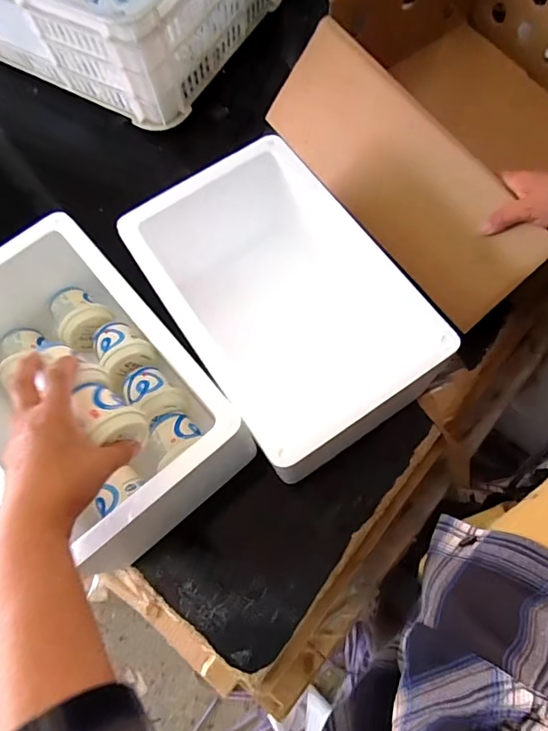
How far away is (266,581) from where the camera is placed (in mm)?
548

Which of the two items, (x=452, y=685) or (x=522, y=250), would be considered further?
(x=522, y=250)

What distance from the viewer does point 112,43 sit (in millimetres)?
653

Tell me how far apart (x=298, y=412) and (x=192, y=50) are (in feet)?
2.009

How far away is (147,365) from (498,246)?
0.439m

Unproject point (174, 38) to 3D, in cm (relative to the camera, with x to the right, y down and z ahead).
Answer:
(-13.9, -46.7, 69.2)

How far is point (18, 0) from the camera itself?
0.673 metres

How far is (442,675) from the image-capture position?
0.222m

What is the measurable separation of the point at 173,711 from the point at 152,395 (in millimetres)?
1049

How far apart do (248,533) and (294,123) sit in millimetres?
564

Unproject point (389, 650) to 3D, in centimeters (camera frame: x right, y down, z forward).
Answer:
(8.0, 19.3, 31.0)

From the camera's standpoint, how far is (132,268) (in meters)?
0.531

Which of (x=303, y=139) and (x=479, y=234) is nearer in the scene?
(x=479, y=234)

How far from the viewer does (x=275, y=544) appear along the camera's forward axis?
1.851 ft

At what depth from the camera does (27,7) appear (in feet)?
2.209

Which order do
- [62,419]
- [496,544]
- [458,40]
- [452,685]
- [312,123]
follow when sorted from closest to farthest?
[452,685] → [496,544] → [62,419] → [312,123] → [458,40]

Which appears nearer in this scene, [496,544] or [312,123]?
[496,544]

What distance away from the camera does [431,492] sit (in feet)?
2.245

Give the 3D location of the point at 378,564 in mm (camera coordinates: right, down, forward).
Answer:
(154, 288, 664)

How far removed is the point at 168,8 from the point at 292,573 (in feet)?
2.454

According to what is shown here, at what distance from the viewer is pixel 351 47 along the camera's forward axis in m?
0.615

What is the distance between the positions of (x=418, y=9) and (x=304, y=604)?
34.29 inches

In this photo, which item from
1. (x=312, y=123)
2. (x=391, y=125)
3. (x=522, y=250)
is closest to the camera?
(x=522, y=250)
